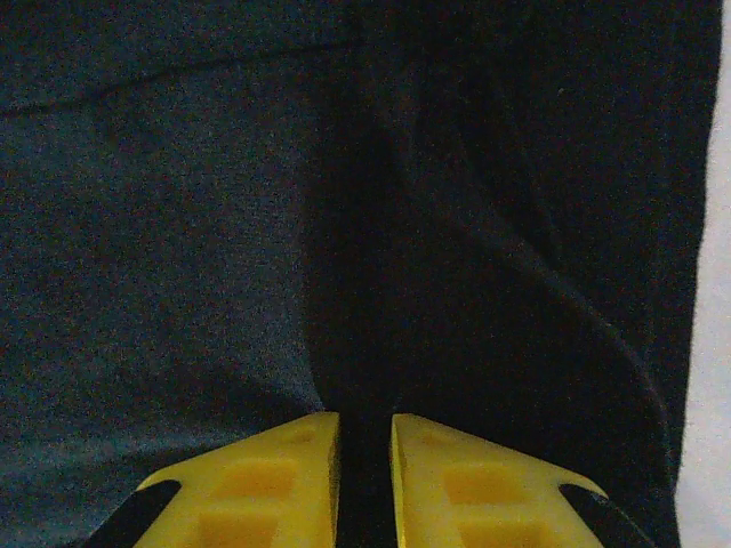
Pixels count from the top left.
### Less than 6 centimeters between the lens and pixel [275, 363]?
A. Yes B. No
B

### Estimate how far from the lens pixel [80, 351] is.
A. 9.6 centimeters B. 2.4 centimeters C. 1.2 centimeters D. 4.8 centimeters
A

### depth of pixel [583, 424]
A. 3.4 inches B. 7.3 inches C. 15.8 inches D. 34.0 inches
A

